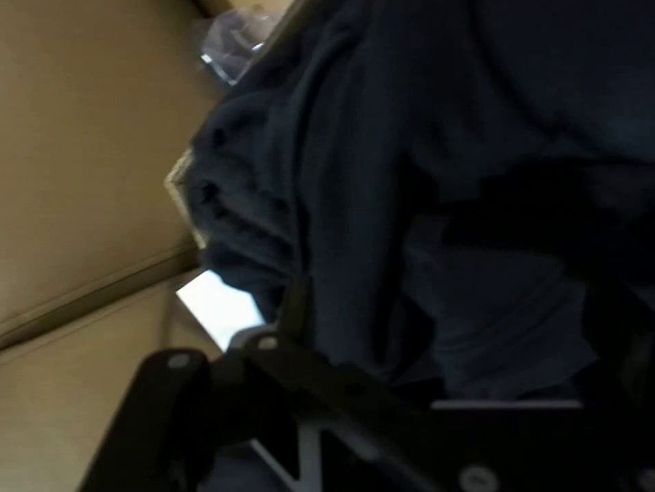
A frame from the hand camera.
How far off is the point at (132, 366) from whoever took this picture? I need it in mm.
363 mm
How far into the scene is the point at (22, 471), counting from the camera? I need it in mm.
307 mm
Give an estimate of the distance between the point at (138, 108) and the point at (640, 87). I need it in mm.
411 mm
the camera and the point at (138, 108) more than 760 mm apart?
No
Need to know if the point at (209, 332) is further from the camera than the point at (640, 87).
Yes
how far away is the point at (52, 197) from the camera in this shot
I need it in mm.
384 mm
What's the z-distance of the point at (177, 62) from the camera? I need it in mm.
541 mm
